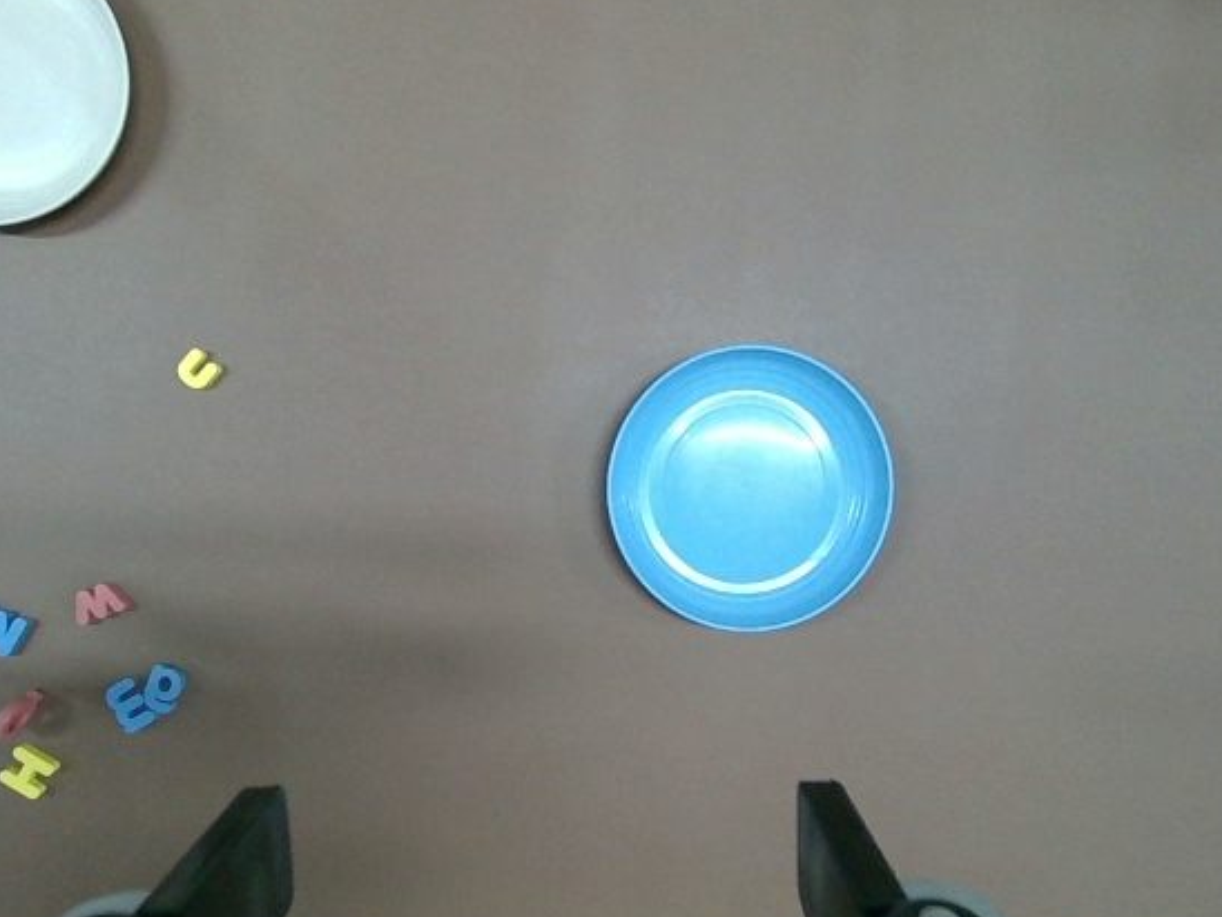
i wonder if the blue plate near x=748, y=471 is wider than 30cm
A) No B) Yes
A)

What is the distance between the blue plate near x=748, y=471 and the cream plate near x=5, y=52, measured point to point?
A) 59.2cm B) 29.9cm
A)

